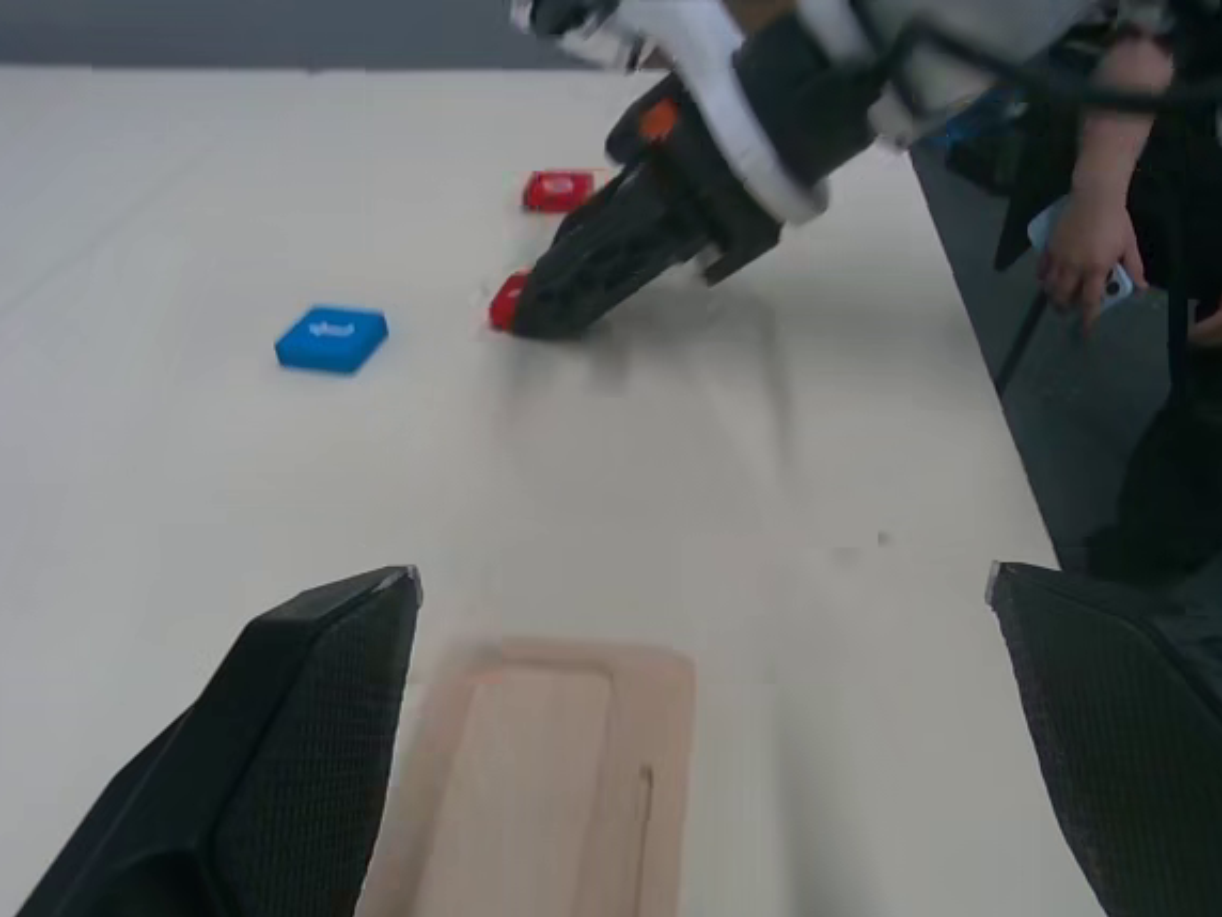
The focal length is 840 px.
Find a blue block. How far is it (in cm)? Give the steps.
Location: (332, 340)
Edges: (283, 337), (379, 343)
Size in pixels = √((379 - 283)² + (343 - 337)²) = 96 px
True size ≈ 3.3 cm
Depth = focal length × true size / size in pixels = 840 × 3.3 / 96 = 28.9 cm
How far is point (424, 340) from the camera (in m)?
0.314
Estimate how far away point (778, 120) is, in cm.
23.6
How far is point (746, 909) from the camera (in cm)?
15.7
